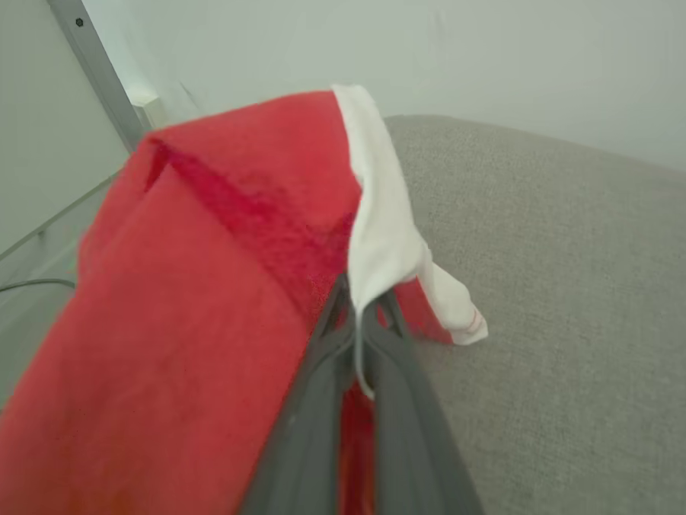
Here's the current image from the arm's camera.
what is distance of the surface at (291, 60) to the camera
It's 20.9 in away.
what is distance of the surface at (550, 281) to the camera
It's 7.9 in away.
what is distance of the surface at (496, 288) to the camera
It's 7.8 in away.
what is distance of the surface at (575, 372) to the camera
It's 6.4 in away.
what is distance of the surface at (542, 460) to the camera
It's 5.4 in away.
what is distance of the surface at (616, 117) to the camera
It's 14.8 in away.
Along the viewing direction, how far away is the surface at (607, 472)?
Roughly 5.2 in.
